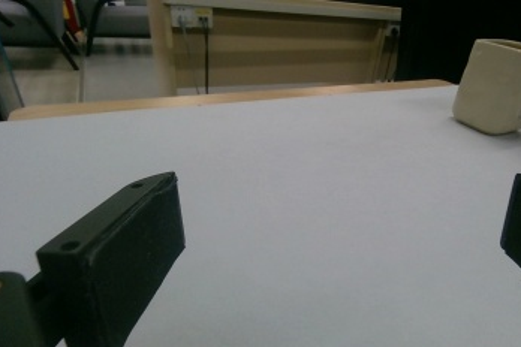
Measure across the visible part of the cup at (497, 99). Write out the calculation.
Physical size ~ 13.3 cm
Opposite edges: (486, 132), (519, 42)
Size in pixels = sqrt((519 - 486)**2 + (132 - 42)**2) = 96 px
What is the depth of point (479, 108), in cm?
42.3
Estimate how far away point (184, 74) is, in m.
1.494
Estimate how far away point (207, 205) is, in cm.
24.3
